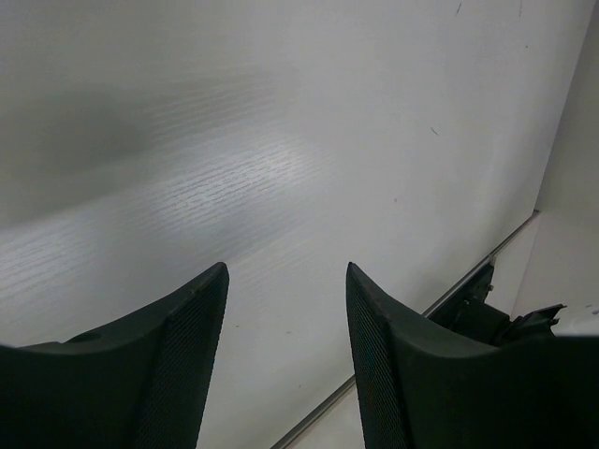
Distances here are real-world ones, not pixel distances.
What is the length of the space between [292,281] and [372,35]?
177mm

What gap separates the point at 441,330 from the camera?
8.4 cm

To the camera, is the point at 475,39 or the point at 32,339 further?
the point at 475,39

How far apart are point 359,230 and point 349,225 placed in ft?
0.052

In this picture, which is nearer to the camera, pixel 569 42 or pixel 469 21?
pixel 469 21

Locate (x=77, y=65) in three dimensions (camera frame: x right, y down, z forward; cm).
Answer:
(-8.6, -6.2, 14.0)

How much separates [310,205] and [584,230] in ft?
2.020

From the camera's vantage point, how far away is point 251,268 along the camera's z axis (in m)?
0.241

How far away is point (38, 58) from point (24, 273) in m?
0.086

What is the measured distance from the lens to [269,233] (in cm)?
24.0

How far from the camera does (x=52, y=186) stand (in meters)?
0.149

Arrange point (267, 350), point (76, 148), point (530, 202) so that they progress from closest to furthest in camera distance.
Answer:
1. point (76, 148)
2. point (267, 350)
3. point (530, 202)

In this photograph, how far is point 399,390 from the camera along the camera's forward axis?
0.065m

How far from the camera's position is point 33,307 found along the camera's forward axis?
160 mm

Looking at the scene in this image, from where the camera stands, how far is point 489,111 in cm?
39.2

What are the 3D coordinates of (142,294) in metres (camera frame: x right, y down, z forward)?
(-0.083, 0.035, 0.194)

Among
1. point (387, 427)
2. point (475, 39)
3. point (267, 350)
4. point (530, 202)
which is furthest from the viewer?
point (530, 202)

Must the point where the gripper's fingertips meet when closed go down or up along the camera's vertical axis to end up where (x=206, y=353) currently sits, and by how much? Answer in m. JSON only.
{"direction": "down", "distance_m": 0.022}

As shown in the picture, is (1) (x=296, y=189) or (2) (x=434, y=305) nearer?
(1) (x=296, y=189)

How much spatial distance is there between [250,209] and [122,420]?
6.46 inches

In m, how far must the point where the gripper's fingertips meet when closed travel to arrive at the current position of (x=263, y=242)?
0.092

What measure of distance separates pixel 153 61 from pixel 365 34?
5.49 inches

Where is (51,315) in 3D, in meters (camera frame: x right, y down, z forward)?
(-0.114, 0.040, 0.167)

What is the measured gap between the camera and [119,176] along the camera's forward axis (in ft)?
0.541

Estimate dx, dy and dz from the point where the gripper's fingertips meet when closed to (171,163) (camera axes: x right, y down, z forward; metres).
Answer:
(-0.056, -0.048, 0.030)

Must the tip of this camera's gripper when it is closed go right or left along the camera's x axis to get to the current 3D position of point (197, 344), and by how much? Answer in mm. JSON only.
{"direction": "left", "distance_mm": 23}

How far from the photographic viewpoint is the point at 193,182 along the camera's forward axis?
191mm
